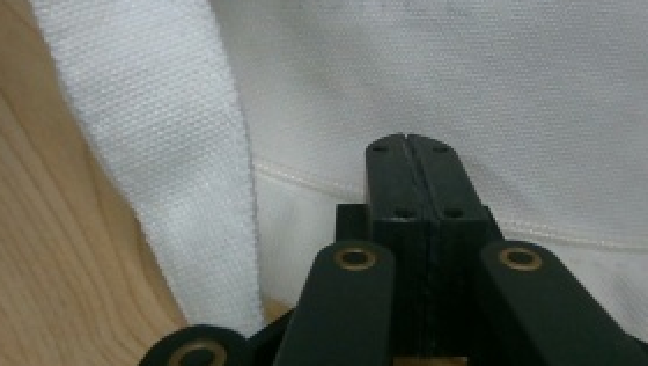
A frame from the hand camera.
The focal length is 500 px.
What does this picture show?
A closed black gripper is held over white woven fabric with a wide strap, lying on a wood-grain surface.
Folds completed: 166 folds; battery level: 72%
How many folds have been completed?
166 folds
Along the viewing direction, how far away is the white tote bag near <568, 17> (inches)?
Maybe 3.9 inches.
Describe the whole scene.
White woven fabric with a stitched seam fills most of the view, and a wide white strap runs down the left side. A light brown wood-grain surface shows at the left. A black gripper with brass-coloured rings at its joints reaches in from the bottom, its jaws closed together.
